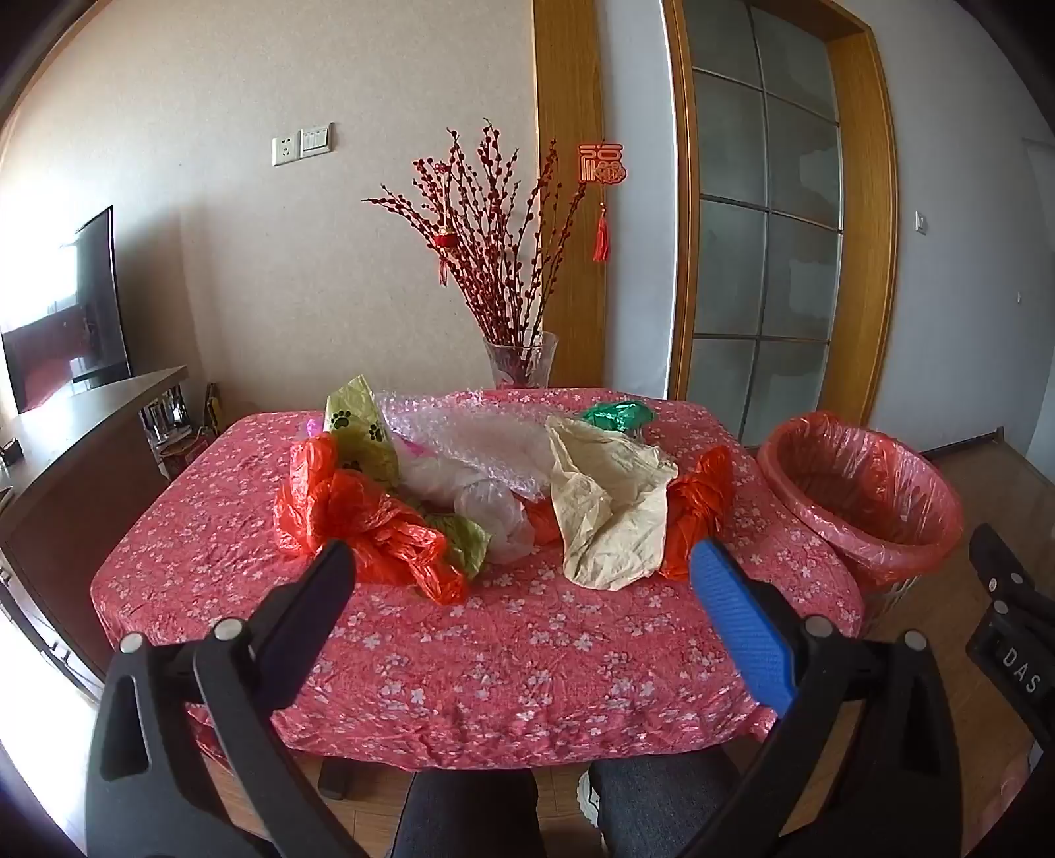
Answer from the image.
width of the brown paper at (610, 480) in scene:
8.7 cm
the brown paper at (610, 480) distance to camera:
33.1 cm
